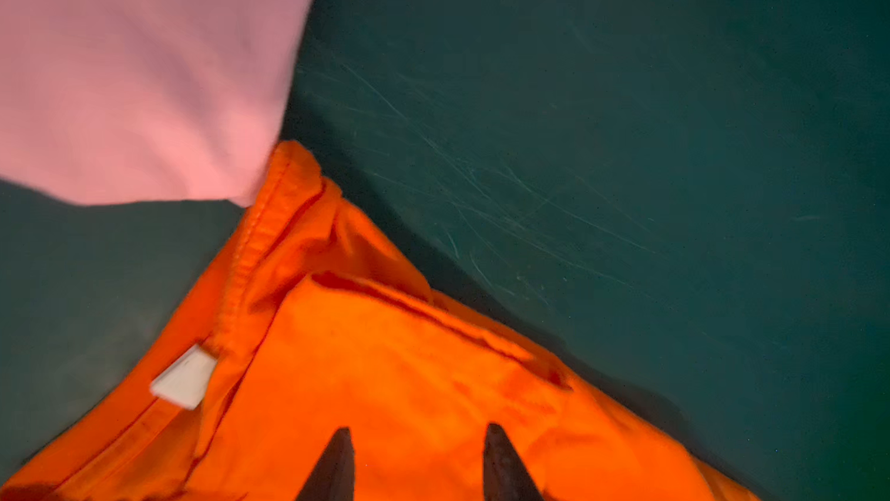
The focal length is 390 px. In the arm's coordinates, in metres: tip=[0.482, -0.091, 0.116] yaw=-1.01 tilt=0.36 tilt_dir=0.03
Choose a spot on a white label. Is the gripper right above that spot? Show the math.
White label: at (180, 384)
Going straight down, the gripper lands at: (378, 279)
Offset right in the picture ≈ -0.091 m
Offset up in the picture ≈ -0.043 m
Picture right, in the arm's axes = (cos(yaw), sin(yaw)) = (cos(-1.01), sin(-1.01)) = (0.532, -0.847)
Picture up, in the arm's axes = (-sin(yaw), cos(yaw)) = (0.847, 0.532)
Move = offset right × picture right + offset up × picture up = -0.091 × (0.532, -0.847) + (-0.043) × (0.847, 0.532) = (-0.085, 0.054) m
Goal = tip + move = (0.482, -0.091) + (-0.085, 0.054) = (0.397, -0.037) m
Distance to move = √((-0.085)² + 0.054²) = 0.101 m
Lined up (within 0.02 m)? 0.101 ≥ 0.02, so no
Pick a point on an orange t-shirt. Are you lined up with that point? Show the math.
Orange t-shirt: at (328, 331)
Going straight down, the gripper lands at: (378, 279)
Offset right in the picture ≈ -0.022 m
Offset up in the picture ≈ -0.023 m
Picture right, in the arm's axes = (cos(yaw), sin(yaw)) = (cos(-1.01), sin(-1.01)) = (0.532, -0.847)
Picture up, in the arm's axes = (-sin(yaw), cos(yaw)) = (0.847, 0.532)
Move = offset right × picture right + offset up × picture up = -0.022 × (0.532, -0.847) + (-0.023) × (0.847, 0.532) = (-0.031, 0.006) m
Goal = tip + move = (0.482, -0.091) + (-0.031, 0.006) = (0.451, -0.085) m
Distance to move = √((-0.031)² + 0.006²) = 0.032 m
Lined up (within 0.02 m)? 0.032 ≥ 0.02, so no
